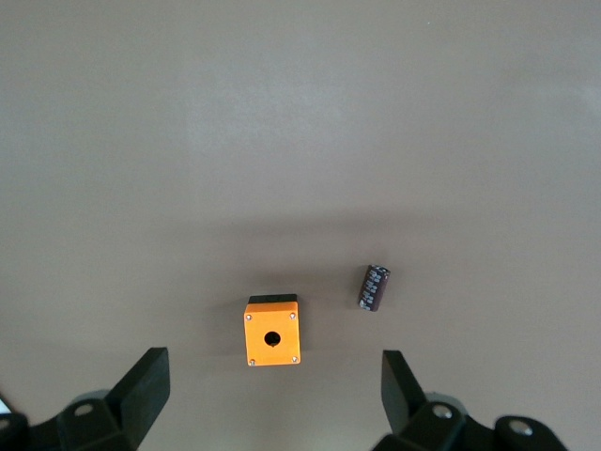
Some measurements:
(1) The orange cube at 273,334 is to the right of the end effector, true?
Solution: no
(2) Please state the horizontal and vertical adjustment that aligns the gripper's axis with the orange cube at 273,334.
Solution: left by 2.7 cm / down by 13.0 cm
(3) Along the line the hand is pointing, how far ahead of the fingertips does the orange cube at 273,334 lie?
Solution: 33.1 cm
